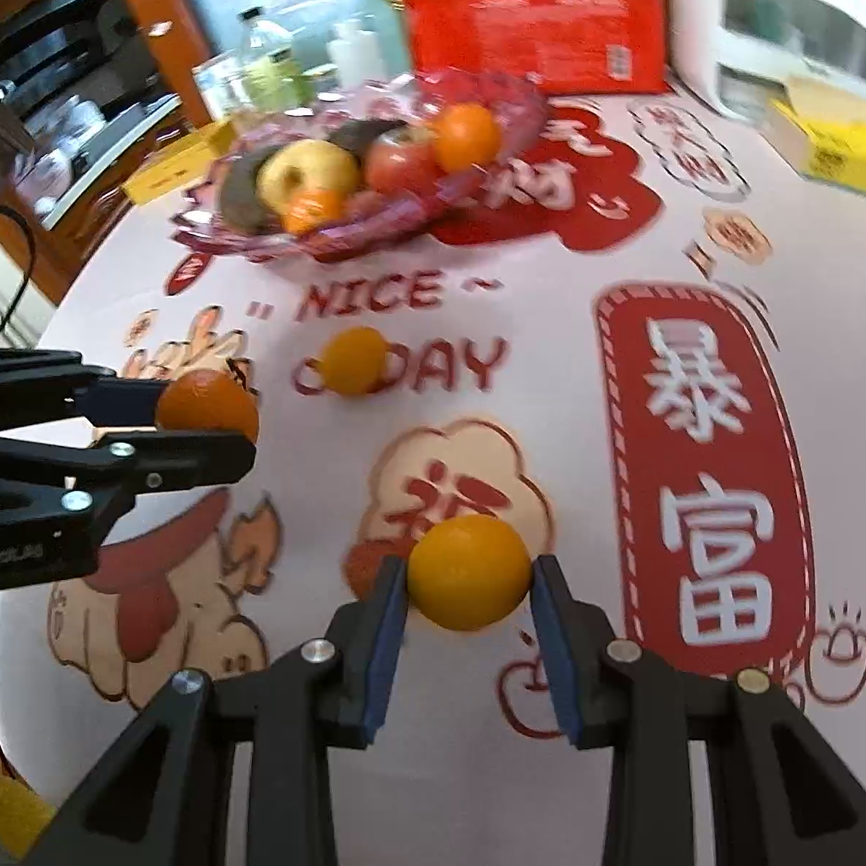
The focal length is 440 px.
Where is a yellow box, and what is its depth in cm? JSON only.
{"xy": [179, 164], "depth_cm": 40.5}
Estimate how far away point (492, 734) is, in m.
0.142
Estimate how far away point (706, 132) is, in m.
0.307
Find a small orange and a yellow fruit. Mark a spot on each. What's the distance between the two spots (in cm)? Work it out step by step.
Small orange: pixel (207, 399), depth ≈ 12.7 cm
Yellow fruit: pixel (468, 572), depth ≈ 10.6 cm
Gap across the image ≈ 9.8 cm
Depth gap = 12.7 − 10.6 = 2.1 cm
Total distance = √(gap across the image² + depth gap²) = √(9.8² + 2.1²) = 10.0 cm
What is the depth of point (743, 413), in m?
0.182
